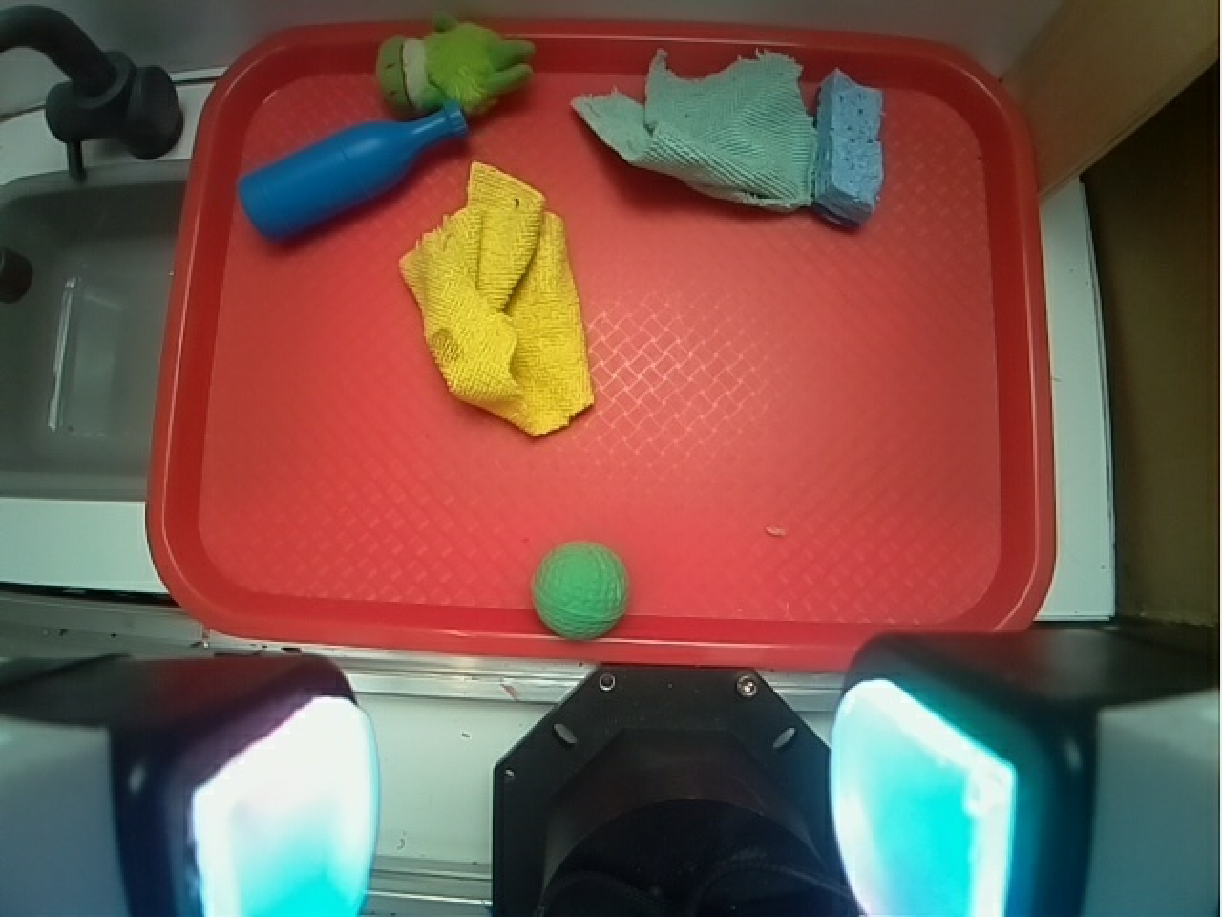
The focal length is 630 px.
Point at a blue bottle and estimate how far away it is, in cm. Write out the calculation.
Location: (344, 170)
Edge pixels: (247, 215), (465, 116)
Size in the image = √((465 - 247)² + (215 - 116)²) = 239 px
Actual size ≈ 11.3 cm
Distance = focal length · actual size / size in the image = 630 · 11.3 / 239 = 29.8 cm
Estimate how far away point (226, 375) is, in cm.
30.0
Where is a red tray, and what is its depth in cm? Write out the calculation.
Location: (802, 440)
Edge pixels: (169, 327), (1046, 356)
Size in the image = √((1046 - 169)² + (356 - 327)²) = 877 px
Actual size ≈ 41.1 cm
Distance = focal length · actual size / size in the image = 630 · 41.1 / 877 = 29.5 cm
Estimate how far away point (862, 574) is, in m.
0.282
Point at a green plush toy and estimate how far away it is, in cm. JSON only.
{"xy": [449, 67], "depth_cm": 28.7}
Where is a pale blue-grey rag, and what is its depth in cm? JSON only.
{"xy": [715, 128], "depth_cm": 28.3}
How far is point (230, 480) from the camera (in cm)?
29.4
